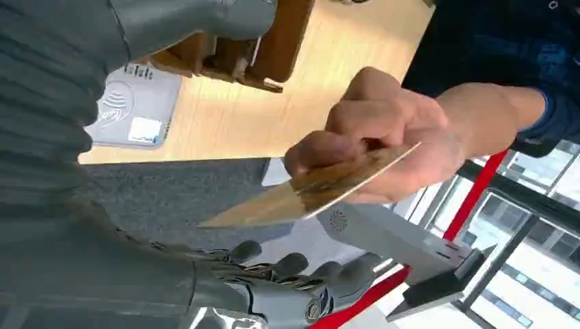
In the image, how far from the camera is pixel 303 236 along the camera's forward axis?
7.617 ft

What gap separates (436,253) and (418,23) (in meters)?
0.824

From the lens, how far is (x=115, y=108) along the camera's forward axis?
246 millimetres

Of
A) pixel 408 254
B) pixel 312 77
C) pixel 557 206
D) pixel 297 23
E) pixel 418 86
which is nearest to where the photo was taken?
pixel 297 23

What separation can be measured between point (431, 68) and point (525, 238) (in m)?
2.962

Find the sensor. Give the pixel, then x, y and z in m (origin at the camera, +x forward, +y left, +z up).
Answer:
(133, 110), at (0.257, 0.138, 0.049)

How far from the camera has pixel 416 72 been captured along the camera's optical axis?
0.617 metres

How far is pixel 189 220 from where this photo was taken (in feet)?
4.732

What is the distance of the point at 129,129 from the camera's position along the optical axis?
26.4 cm

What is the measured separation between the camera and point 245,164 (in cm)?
149.3

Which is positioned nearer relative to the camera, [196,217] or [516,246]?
[196,217]

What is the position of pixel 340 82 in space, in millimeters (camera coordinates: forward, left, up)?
(472, -80, 134)

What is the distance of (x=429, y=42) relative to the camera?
23.27 inches

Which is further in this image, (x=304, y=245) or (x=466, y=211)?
(x=304, y=245)

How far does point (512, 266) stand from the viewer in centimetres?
277.3

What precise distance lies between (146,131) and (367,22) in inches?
13.77

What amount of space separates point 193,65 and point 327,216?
4.126 feet

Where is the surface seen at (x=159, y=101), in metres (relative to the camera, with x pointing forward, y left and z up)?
(0.270, 0.120, 0.059)

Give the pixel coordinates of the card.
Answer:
(308, 192)
